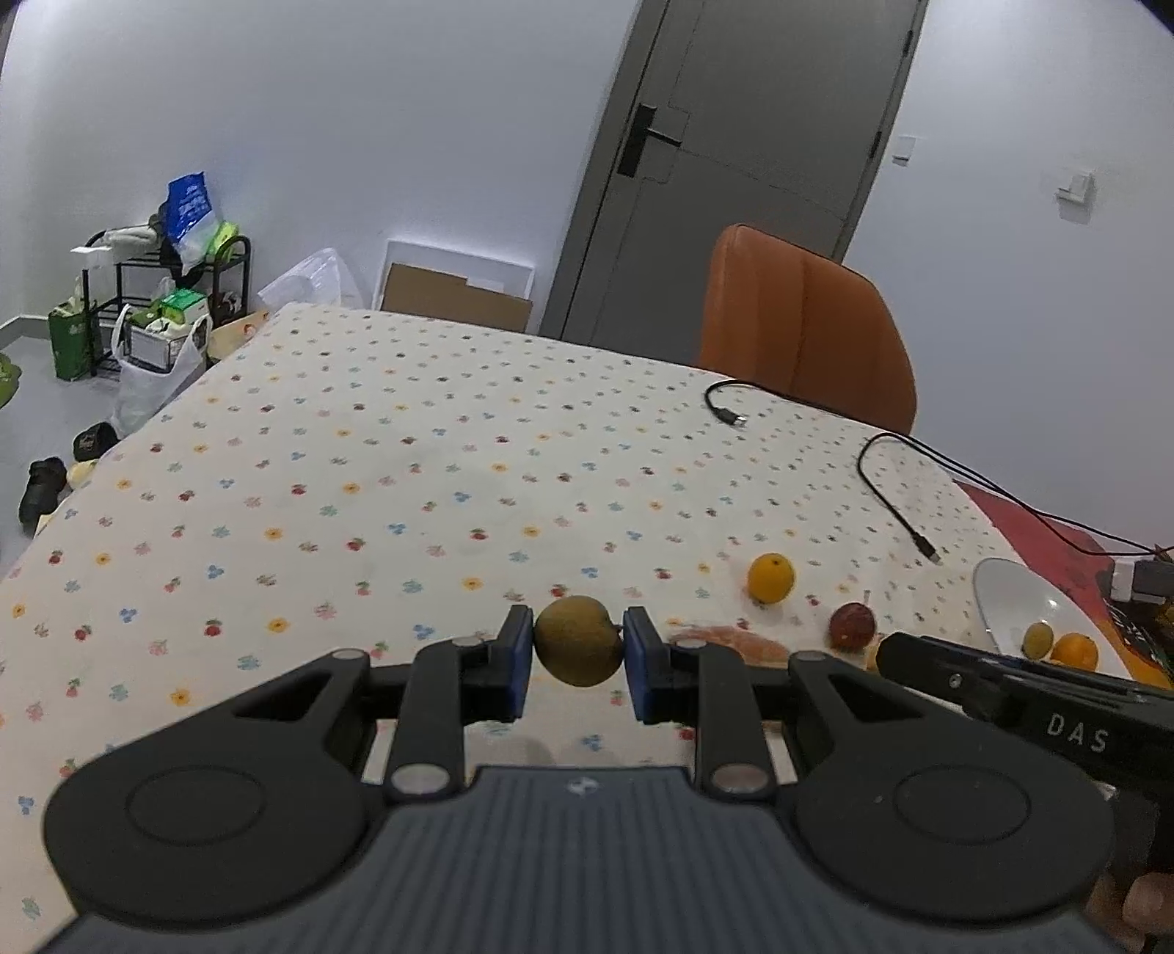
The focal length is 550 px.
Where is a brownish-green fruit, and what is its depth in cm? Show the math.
Location: (577, 641)
Edge pixels: (543, 666), (611, 619)
Span in the image = sqrt((611 - 543)^2 + (666 - 619)^2) = 83 px
Real span: about 2.2 cm
Distance from the camera = focal length * real span / span in the image = 550 * 2.2 / 83 = 14.6 cm
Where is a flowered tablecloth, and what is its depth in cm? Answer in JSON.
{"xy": [367, 477], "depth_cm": 25.8}
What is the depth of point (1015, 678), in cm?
11.0
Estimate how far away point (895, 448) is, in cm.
53.9
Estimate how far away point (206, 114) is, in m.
1.095
